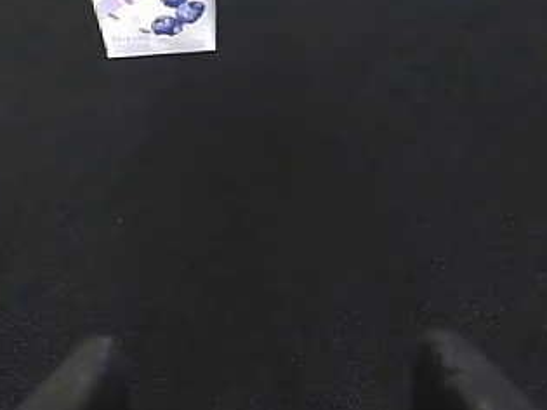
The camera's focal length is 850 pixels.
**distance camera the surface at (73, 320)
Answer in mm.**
Around 300 millimetres.

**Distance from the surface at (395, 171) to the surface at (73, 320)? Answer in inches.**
Around 5.3 inches.

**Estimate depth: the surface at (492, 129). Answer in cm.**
Around 34.3 centimetres.

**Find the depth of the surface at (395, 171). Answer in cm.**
Around 33.3 centimetres.

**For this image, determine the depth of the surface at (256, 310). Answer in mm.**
Around 298 millimetres.

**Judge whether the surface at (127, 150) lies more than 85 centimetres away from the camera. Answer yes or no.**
No.

